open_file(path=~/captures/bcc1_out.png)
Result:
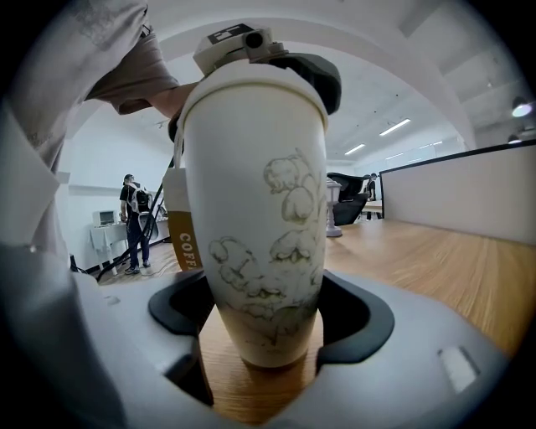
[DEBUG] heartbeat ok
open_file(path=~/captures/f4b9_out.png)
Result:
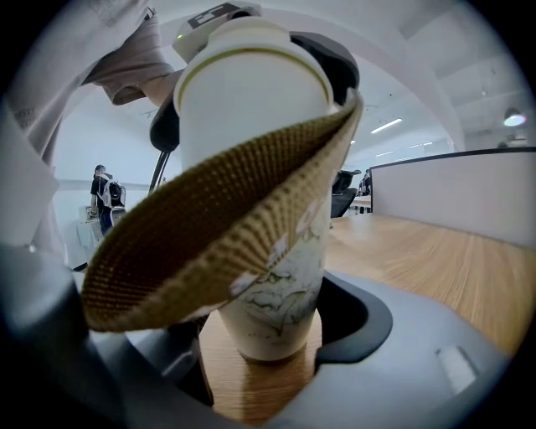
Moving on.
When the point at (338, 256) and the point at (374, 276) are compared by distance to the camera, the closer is the point at (374, 276).
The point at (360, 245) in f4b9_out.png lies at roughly 9.7 inches from the camera.
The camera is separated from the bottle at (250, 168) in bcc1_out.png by 1.9 inches.
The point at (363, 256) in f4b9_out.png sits 7.7 inches from the camera.
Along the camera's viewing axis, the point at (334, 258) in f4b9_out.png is 8.2 inches out.
